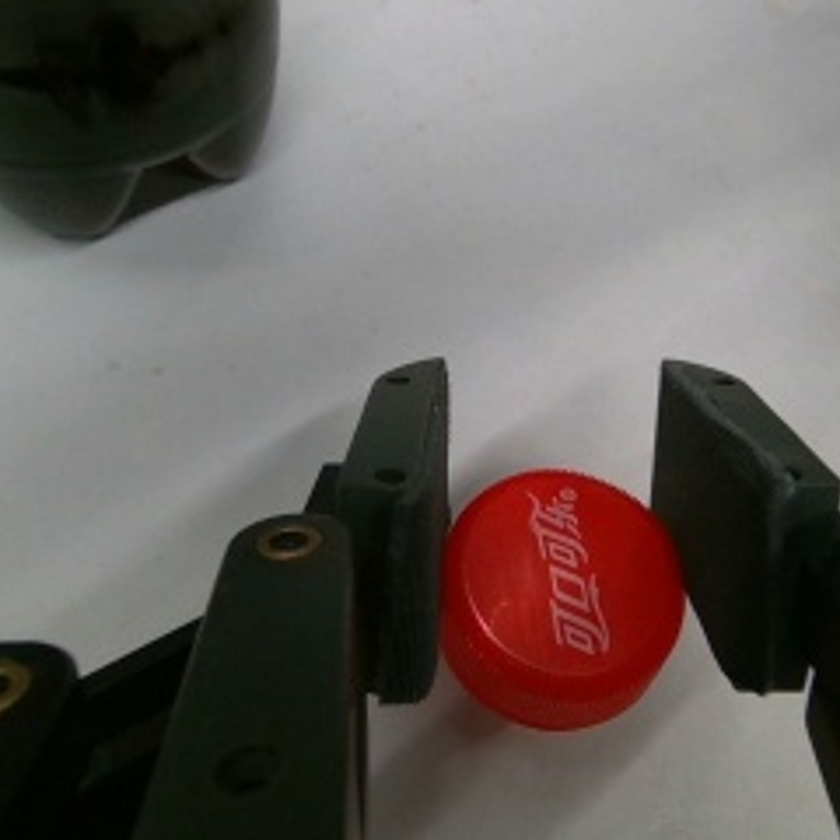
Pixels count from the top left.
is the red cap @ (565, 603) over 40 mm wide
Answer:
No
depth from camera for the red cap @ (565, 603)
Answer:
8.5 cm
